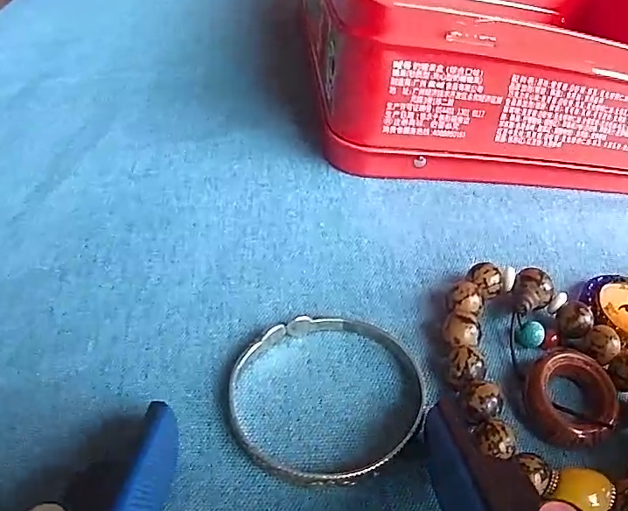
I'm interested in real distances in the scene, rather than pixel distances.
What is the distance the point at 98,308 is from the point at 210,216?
0.166ft

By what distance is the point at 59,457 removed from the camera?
11.1 centimetres

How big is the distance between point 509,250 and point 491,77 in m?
0.061

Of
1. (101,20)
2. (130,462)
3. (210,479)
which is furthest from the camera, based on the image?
(101,20)

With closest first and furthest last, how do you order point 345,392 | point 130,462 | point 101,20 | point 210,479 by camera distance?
point 130,462 → point 210,479 → point 345,392 → point 101,20

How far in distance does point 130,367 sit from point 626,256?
177 mm

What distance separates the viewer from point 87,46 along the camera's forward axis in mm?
282

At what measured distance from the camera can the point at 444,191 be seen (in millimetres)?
199

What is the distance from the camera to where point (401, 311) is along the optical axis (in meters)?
0.154

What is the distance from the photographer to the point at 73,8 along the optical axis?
13.27 inches

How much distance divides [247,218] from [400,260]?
0.052m

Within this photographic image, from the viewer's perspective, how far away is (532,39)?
0.163m

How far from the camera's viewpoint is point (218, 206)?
182 mm

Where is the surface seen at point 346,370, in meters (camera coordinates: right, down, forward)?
(0.009, 0.030, 0.138)

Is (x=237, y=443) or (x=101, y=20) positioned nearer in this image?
(x=237, y=443)

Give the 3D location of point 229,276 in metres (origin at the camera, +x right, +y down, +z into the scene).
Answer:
(-0.025, 0.006, 0.159)

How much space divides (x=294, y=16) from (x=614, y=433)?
1.002ft

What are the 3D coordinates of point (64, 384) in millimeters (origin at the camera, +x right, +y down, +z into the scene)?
(-65, 33, 126)

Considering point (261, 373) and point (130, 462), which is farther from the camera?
point (261, 373)

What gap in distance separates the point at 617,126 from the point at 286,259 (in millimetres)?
143

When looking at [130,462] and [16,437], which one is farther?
[16,437]

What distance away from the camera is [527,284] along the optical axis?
0.151 m

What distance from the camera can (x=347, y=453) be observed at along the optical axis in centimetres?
12.1
